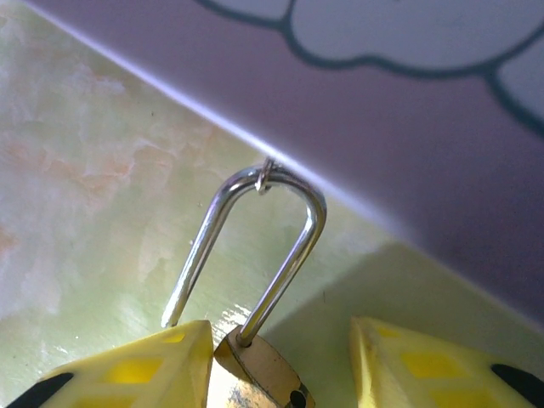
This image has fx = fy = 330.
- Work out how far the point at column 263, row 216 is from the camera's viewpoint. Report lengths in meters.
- Roughly 0.110 m.
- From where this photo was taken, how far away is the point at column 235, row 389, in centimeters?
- Roughly 9.4 cm from the viewpoint.
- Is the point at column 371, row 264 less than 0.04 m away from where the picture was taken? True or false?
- false
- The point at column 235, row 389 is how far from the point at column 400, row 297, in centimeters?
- About 5.3 cm.
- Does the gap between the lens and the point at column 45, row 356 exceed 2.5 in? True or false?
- true
